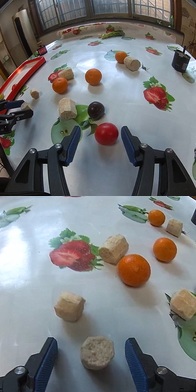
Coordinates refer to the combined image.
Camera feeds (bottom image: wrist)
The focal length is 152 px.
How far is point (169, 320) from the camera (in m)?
0.15
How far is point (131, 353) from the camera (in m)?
0.10
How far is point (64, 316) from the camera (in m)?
0.13
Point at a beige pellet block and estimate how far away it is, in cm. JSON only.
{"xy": [97, 356], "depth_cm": 9.9}
